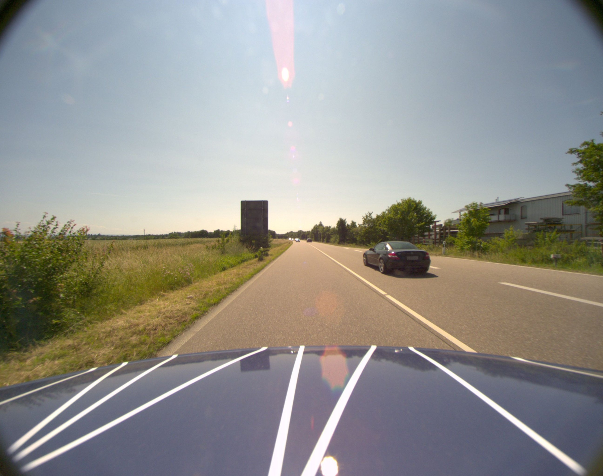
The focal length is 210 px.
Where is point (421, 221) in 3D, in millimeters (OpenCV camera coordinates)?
(17578, -2789, 31324)

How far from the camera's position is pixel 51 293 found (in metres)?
3.84

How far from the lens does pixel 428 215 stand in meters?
32.8

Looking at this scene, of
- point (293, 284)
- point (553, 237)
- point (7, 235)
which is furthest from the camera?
point (553, 237)

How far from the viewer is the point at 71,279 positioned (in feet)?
15.4

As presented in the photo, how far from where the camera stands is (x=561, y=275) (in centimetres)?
788

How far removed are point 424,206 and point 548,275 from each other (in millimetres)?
28577

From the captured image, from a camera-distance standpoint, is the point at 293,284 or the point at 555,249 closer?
the point at 293,284

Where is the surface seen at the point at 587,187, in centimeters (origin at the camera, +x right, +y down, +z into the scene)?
(1415, -263, 1051)

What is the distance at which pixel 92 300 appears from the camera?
16.5 feet

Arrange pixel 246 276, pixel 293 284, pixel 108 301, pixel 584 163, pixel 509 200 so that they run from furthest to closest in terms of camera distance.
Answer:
pixel 509 200 > pixel 584 163 > pixel 246 276 > pixel 293 284 > pixel 108 301

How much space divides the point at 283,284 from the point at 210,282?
10.8 ft

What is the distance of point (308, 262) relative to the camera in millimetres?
13914

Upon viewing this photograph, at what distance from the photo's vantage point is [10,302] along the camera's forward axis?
3450 mm

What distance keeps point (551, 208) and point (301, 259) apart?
46047 millimetres

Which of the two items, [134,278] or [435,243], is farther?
[435,243]

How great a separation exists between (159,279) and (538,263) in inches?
949

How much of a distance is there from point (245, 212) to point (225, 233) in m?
4.54

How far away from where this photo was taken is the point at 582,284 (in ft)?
21.3

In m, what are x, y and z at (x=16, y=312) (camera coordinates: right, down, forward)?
(-4.85, 1.22, 3.59)

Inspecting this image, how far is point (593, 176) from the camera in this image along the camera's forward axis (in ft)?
32.1

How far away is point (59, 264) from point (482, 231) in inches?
980

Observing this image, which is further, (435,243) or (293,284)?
(435,243)
